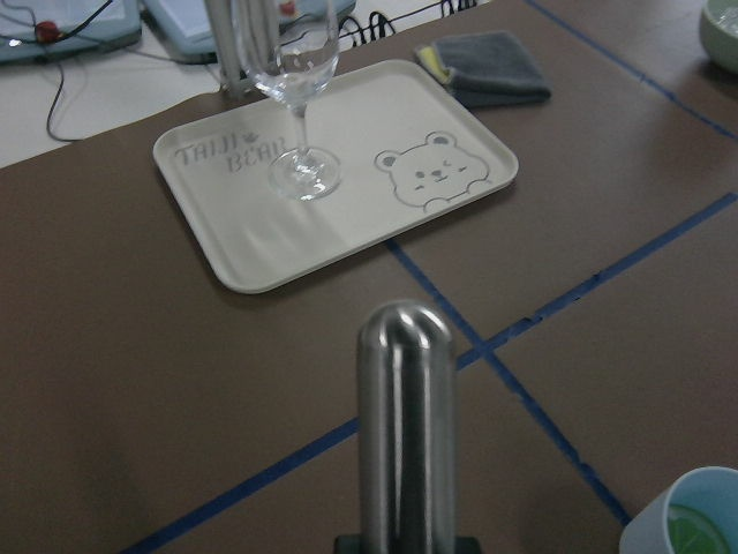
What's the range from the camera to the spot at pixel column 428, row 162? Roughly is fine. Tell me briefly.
0.54 metres or so.

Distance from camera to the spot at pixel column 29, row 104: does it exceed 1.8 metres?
no

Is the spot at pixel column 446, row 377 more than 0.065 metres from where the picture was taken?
yes

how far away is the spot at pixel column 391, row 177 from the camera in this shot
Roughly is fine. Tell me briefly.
Estimated at 0.52 metres.

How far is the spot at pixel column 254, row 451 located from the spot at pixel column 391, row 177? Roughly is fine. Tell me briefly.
0.28 metres

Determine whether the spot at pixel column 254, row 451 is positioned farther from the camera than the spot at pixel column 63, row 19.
no

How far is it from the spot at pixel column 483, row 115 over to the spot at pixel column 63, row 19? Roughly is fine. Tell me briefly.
Looks like 0.68 metres.

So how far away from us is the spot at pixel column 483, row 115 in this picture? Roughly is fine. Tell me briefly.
I'd estimate 0.58 metres.

